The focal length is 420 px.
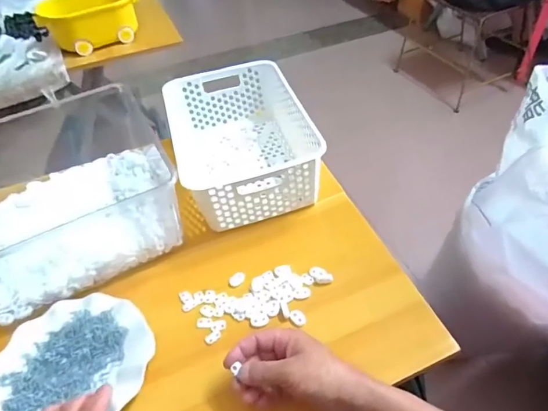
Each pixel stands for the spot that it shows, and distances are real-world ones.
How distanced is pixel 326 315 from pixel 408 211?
1536mm

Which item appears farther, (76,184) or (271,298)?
(76,184)

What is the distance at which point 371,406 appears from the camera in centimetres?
39.2

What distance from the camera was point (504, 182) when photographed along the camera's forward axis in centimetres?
61.1

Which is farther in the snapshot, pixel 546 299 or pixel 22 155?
pixel 22 155

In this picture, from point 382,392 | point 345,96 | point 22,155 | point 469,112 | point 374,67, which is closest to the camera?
point 382,392

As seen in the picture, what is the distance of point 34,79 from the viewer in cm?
109.0

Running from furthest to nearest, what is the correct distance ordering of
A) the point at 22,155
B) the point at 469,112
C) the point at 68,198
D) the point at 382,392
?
1. the point at 469,112
2. the point at 22,155
3. the point at 68,198
4. the point at 382,392

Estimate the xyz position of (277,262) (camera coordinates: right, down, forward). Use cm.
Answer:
(0.6, 8.4, 63.0)

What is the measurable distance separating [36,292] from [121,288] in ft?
0.345

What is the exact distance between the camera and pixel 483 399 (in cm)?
94.8

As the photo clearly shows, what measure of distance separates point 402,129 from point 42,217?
62.93 inches

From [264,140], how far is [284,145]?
0.147 feet

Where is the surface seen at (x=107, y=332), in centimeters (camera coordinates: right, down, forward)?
(-20.5, 15.7, 54.0)

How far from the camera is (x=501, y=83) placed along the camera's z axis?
4.875 feet

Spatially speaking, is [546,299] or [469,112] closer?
[546,299]

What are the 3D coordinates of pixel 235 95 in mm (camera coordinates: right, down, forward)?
(-71, -210, 812)

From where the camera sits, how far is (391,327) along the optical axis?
552 millimetres

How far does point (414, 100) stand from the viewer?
179.5cm

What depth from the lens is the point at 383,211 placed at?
2160mm

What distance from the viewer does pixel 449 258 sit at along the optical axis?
2.998 ft

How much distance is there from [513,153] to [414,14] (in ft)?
6.081

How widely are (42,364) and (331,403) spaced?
354mm
